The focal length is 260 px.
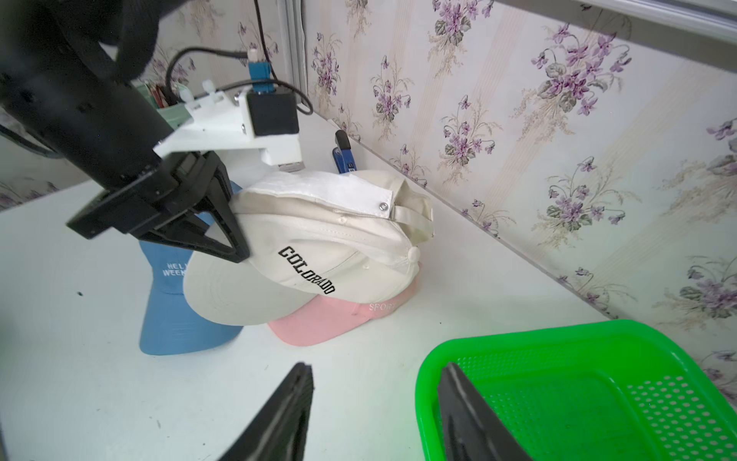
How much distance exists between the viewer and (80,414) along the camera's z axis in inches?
12.11

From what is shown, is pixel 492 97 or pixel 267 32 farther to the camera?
pixel 267 32

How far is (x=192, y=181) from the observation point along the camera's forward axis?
0.542 feet

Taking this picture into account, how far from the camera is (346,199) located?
225 millimetres

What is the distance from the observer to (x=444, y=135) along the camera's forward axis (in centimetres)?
57.2

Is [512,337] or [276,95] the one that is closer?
[276,95]

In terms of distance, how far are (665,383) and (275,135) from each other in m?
0.55

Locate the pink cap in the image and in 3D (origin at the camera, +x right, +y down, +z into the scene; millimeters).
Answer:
[319,328], at (-77, 139, 386)

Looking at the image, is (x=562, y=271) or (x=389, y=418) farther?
(x=562, y=271)

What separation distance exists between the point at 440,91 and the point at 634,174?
1.144 feet

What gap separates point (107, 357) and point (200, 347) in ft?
0.42

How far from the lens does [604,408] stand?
37.3cm

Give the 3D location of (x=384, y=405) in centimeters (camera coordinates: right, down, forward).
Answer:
(1.8, 22.2, 34.8)

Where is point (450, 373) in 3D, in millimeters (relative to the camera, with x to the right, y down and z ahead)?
(26, 43, 84)

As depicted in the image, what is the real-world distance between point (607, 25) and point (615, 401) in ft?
1.62

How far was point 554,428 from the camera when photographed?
0.35 m

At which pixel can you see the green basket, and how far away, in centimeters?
(538, 339), 32.8 centimeters

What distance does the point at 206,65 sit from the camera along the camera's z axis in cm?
61.3

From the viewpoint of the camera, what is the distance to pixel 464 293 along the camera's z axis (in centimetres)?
46.7
